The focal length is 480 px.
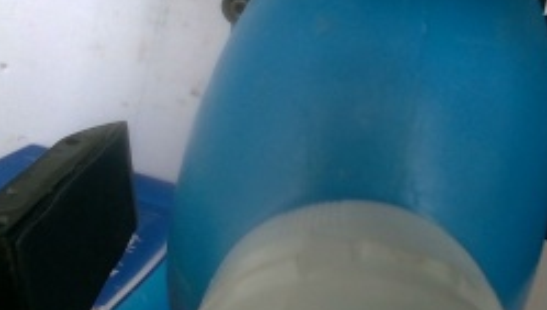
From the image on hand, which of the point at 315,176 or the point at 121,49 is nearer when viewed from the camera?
the point at 315,176

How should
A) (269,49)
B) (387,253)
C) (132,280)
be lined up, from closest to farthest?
1. (387,253)
2. (269,49)
3. (132,280)

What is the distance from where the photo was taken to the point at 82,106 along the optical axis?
38.4cm

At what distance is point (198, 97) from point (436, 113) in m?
0.33

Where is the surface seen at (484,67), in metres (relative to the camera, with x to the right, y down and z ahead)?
(0.023, -0.010, 0.051)

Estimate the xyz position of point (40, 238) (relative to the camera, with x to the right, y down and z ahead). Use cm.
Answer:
(-3.8, 1.4, 8.1)

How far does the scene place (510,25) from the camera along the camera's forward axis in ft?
0.18

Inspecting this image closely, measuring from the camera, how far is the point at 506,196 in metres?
0.05

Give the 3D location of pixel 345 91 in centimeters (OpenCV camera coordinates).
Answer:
(0.8, -0.7, 5.1)

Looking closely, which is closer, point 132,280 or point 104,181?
point 104,181

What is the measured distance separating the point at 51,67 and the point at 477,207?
15.25 inches

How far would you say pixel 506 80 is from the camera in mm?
52

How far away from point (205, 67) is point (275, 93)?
318 millimetres

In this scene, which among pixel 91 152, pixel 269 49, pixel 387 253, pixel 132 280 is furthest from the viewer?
pixel 132 280

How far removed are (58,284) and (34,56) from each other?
33.8 centimetres

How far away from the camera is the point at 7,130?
39.8cm

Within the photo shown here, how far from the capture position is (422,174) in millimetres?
48

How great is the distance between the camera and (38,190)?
3.44 inches

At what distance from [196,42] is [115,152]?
262mm

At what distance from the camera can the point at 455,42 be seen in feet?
0.17

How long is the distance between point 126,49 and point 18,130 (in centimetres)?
11.8

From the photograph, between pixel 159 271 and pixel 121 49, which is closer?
pixel 159 271

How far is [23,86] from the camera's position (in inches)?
15.11
